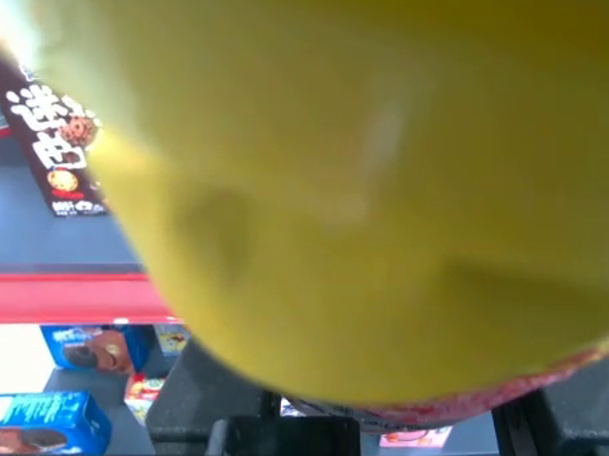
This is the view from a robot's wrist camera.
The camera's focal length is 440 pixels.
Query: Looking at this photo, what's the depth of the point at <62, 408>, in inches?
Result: 21.9
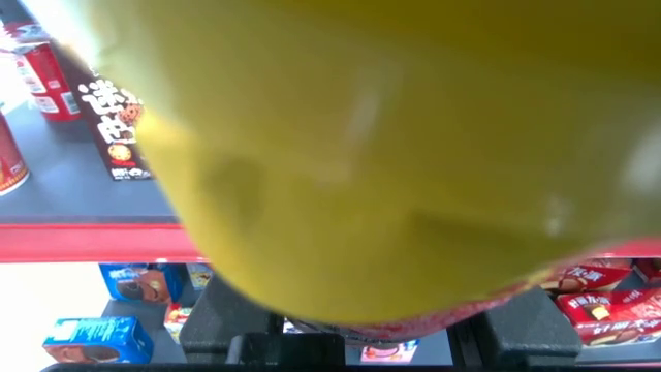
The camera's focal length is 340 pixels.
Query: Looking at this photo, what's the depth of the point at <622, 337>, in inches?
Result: 25.6
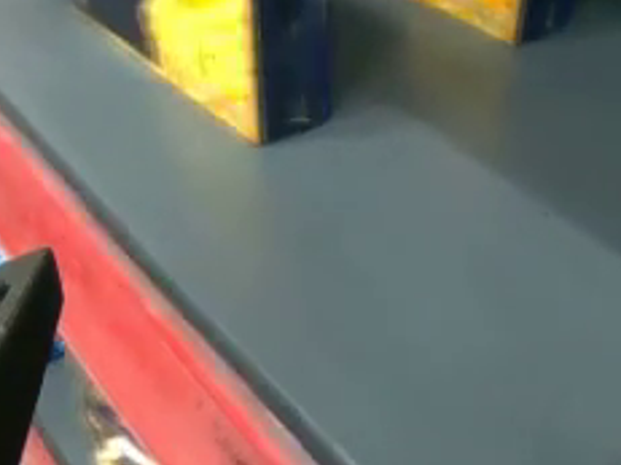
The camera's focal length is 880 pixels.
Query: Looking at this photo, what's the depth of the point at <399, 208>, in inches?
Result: 11.3
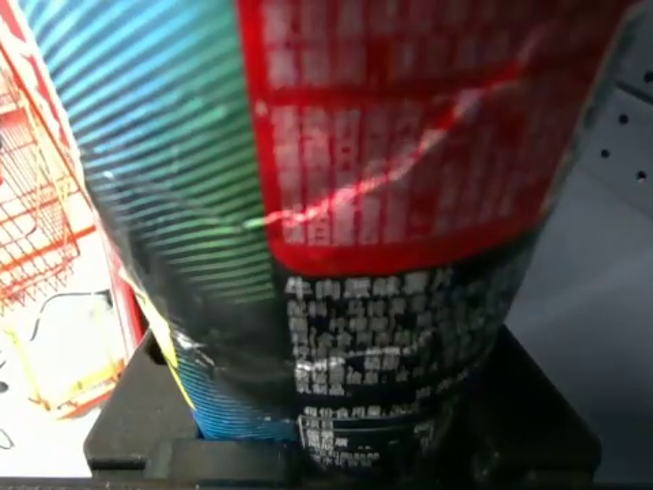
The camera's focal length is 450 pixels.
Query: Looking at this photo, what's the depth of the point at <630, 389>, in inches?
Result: 8.6
